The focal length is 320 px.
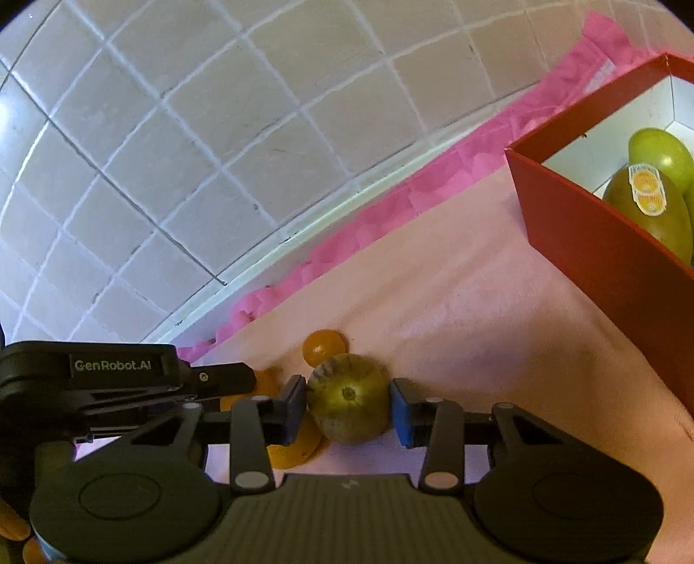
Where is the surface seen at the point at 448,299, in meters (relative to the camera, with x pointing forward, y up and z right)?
(0.177, 0.005, 0.056)

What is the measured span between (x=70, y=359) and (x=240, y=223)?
7.77 inches

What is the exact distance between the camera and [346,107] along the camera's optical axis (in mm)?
208

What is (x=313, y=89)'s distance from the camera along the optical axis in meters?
0.194

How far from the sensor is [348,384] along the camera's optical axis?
0.147 metres

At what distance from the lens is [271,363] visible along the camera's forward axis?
0.718 ft

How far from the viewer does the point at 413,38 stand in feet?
0.576

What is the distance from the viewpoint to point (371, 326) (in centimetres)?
19.4

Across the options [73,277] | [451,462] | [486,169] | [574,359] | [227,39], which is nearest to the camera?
[451,462]

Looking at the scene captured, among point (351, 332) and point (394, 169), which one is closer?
point (351, 332)

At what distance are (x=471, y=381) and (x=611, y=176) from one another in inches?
6.62

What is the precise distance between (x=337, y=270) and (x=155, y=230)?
16.0 cm

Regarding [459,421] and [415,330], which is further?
[415,330]

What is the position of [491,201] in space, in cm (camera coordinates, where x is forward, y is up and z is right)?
(19.3, 7.1, 9.5)

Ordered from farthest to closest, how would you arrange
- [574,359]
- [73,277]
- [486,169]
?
[73,277]
[486,169]
[574,359]

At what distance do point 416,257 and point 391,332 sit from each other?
2.09 inches

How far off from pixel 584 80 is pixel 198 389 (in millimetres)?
382

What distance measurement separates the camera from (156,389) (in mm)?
105

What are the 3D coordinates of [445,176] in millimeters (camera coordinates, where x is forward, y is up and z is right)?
(232, 102, 76)

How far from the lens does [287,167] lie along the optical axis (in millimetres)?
233

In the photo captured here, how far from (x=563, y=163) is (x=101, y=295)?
1.284 feet

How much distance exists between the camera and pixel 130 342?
31.1cm

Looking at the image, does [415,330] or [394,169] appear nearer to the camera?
[415,330]
